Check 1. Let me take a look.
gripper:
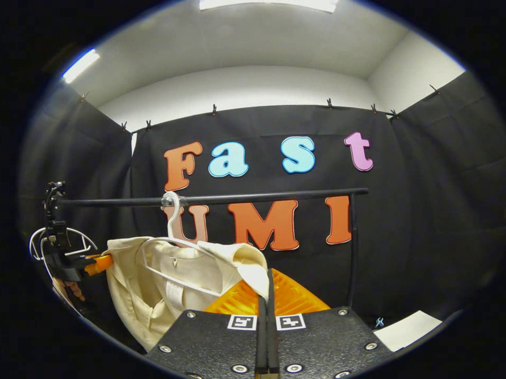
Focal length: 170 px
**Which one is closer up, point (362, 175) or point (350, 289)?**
point (350, 289)

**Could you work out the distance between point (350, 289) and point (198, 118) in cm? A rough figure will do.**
~143 cm

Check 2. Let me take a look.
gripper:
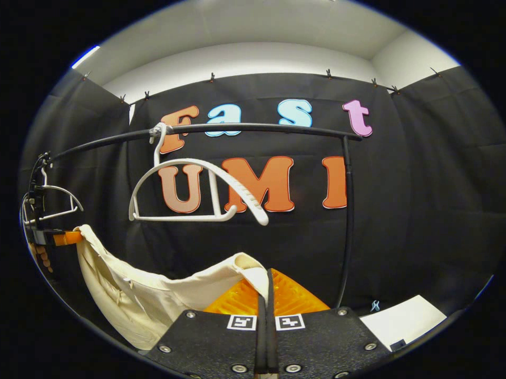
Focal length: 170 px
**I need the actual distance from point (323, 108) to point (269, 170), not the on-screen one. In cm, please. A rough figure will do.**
~58 cm

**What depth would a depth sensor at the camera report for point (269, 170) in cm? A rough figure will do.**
~90 cm

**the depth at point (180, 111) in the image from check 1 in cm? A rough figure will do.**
~117 cm

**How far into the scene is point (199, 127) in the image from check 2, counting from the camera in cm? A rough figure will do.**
~30 cm

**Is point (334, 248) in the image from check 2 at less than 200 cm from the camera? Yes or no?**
yes

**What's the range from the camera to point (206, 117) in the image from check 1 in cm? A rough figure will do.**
~114 cm

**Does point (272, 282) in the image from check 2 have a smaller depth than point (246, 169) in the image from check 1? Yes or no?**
yes

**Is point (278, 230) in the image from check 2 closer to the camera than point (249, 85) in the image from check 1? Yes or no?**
yes

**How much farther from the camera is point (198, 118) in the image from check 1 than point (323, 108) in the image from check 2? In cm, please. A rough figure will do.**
26 cm

